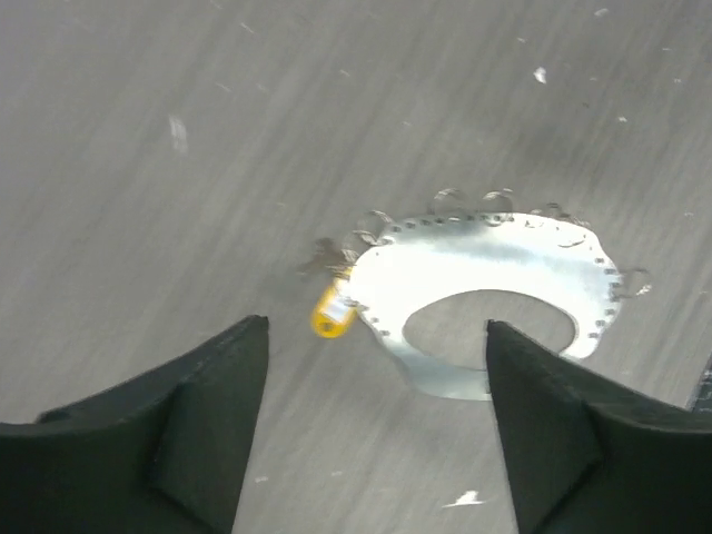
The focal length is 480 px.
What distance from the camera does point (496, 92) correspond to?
1.032 feet

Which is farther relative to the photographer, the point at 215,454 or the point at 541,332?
the point at 541,332

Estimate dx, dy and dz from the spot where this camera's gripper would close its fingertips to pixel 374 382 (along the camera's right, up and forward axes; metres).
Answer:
(0.005, -0.053, 0.149)

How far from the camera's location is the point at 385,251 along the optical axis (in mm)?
304

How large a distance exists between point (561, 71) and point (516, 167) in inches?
2.93

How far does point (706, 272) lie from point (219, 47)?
353mm

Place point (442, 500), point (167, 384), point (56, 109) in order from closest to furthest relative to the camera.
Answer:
point (167, 384) < point (442, 500) < point (56, 109)

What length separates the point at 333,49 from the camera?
316 millimetres

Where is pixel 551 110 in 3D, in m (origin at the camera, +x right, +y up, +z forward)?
(0.131, 0.104, 0.314)

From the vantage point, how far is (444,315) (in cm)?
30.1

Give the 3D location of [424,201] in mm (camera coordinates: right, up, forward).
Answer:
(44, 42, 308)

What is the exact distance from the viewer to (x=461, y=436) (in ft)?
0.968

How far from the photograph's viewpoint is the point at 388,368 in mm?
299

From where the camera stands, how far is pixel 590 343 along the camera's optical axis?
30.0 cm

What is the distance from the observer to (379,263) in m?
0.303

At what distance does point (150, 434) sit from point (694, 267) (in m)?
0.344

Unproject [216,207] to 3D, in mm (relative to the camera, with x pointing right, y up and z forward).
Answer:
(-87, 37, 307)

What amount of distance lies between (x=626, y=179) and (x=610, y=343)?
0.109 meters

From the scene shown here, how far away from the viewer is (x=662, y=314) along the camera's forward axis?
302 mm

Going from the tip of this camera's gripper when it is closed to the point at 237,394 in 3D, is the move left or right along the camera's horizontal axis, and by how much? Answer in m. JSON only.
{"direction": "left", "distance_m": 0.036}

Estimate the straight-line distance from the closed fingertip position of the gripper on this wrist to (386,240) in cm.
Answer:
16.0

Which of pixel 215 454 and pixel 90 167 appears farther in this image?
pixel 90 167

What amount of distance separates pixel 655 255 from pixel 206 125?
30.5cm

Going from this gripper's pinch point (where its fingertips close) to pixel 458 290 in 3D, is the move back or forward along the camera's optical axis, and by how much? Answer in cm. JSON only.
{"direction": "forward", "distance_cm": 15.3}

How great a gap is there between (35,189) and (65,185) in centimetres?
1.8

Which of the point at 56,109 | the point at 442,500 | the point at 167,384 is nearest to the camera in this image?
the point at 167,384

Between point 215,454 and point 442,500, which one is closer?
point 215,454
